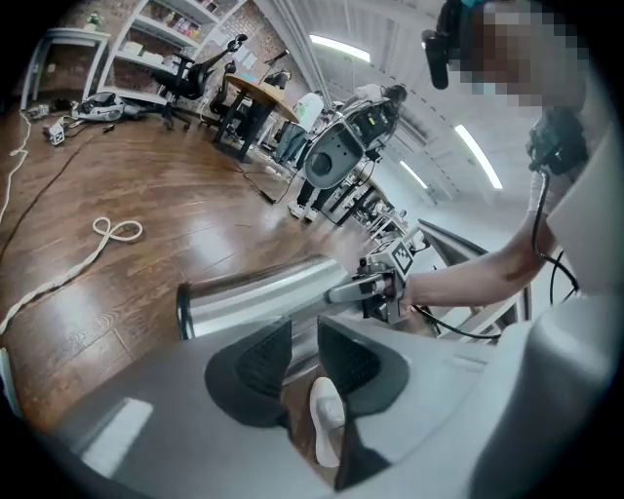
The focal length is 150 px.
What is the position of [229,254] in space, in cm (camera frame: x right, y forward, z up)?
(-28.5, 48.7, -2.0)

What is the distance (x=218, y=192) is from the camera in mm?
682

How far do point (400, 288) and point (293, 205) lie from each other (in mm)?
1112

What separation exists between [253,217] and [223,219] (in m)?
0.184

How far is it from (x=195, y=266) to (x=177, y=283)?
3.01 inches

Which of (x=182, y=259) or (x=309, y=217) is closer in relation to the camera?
(x=182, y=259)

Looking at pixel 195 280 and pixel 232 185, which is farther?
pixel 232 185

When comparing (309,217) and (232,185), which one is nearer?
(232,185)

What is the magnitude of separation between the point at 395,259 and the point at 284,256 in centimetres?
53.2

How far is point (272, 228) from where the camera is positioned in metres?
0.792

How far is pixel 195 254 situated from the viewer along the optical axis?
1.285 feet

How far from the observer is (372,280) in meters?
0.213

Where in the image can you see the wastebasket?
(254,296)

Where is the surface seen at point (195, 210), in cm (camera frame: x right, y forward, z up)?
(-46.1, 49.9, 15.9)

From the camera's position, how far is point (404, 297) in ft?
0.789

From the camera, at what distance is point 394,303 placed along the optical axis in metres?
0.238

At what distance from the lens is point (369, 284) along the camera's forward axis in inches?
8.21

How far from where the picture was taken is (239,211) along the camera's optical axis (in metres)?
0.695
